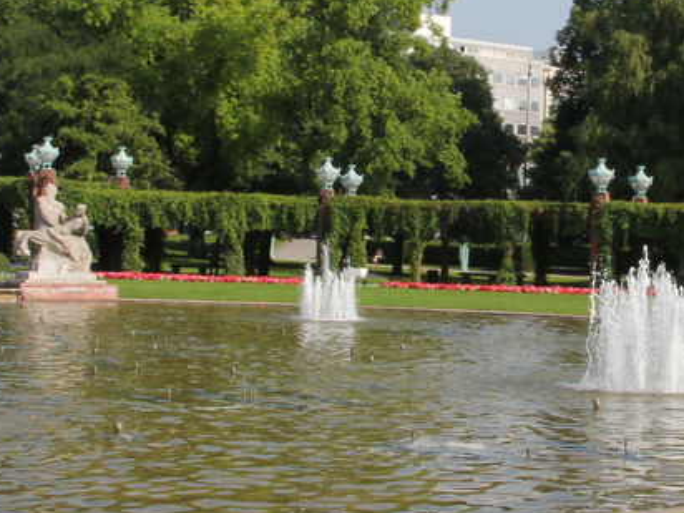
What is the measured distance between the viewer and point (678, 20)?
183 ft

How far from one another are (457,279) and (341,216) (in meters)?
5.00

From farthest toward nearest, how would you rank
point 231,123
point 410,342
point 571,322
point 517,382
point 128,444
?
point 231,123, point 571,322, point 410,342, point 517,382, point 128,444

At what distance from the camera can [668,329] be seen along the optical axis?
19722 millimetres

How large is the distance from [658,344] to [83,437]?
25.7 ft

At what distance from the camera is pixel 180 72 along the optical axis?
6131 centimetres

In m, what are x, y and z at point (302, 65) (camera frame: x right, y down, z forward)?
(-1.36, -6.80, 57.76)

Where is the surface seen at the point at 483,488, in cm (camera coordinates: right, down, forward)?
(104, 169, 1182)

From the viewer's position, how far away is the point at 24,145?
6129cm

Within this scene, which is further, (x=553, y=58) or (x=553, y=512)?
(x=553, y=58)

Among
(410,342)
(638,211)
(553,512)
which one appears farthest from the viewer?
(638,211)

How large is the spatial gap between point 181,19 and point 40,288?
96.1 feet

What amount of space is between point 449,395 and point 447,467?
5.39 metres

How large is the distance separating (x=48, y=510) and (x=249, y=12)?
47783 millimetres

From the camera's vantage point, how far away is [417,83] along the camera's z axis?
58.0m

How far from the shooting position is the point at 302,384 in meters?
19.6

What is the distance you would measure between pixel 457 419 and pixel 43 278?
23998 millimetres

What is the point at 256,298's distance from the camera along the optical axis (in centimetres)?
3847

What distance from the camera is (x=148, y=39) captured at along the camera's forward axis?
2362 inches

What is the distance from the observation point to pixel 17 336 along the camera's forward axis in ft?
89.0

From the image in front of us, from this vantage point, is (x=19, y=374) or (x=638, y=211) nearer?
(x=19, y=374)

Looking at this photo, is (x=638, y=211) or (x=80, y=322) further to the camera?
(x=638, y=211)

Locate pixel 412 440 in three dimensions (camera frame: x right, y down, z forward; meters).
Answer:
(0.64, 1.62, 14.42)
